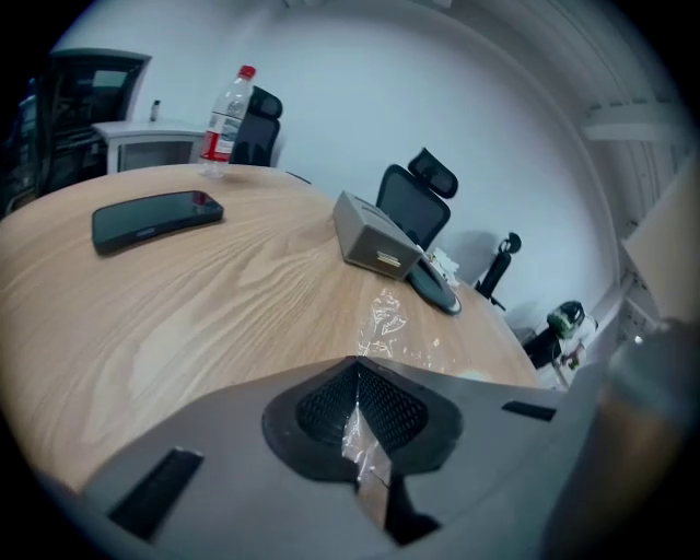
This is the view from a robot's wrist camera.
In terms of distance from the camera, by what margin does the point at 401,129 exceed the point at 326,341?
86.0 cm
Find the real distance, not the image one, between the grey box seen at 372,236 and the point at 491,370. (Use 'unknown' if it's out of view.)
31.4 cm
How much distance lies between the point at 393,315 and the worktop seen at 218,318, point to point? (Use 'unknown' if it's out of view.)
18.4 cm
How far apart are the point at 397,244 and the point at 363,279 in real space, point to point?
7.3 cm
